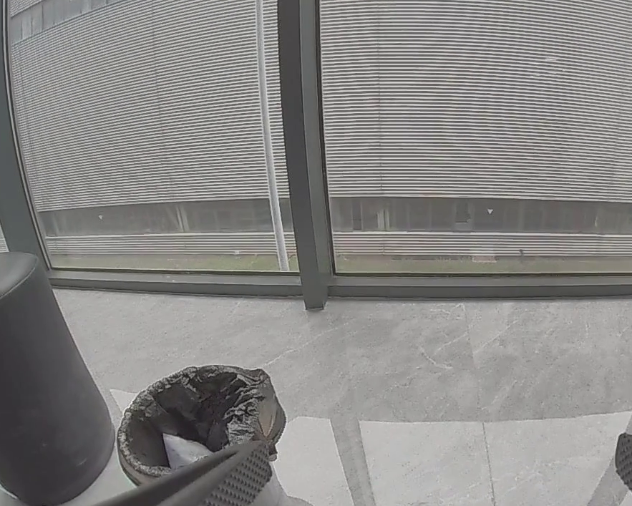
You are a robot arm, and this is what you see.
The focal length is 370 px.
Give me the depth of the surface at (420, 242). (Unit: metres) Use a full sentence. The camera sees the surface at (420, 242) at a depth of 1.208 metres.
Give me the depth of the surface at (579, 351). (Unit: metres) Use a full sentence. The camera sees the surface at (579, 351) at a depth of 0.829 metres.
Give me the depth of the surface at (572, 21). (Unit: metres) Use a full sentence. The camera sees the surface at (572, 21) at a depth of 0.804 metres.
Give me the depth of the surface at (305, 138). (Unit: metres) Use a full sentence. The camera sees the surface at (305, 138) at a depth of 1.076 metres.
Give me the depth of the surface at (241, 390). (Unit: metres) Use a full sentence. The camera sees the surface at (241, 390) at a depth of 0.592 metres.
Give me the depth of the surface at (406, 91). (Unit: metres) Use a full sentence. The camera sees the surface at (406, 91) at a depth of 1.033 metres.
